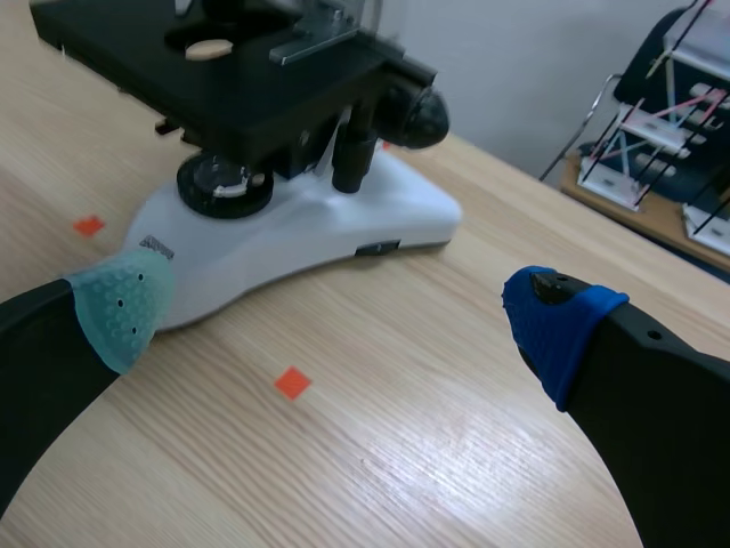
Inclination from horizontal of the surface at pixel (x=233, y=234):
25°
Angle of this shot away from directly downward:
41°
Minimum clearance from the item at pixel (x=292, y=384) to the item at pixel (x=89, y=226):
193 mm
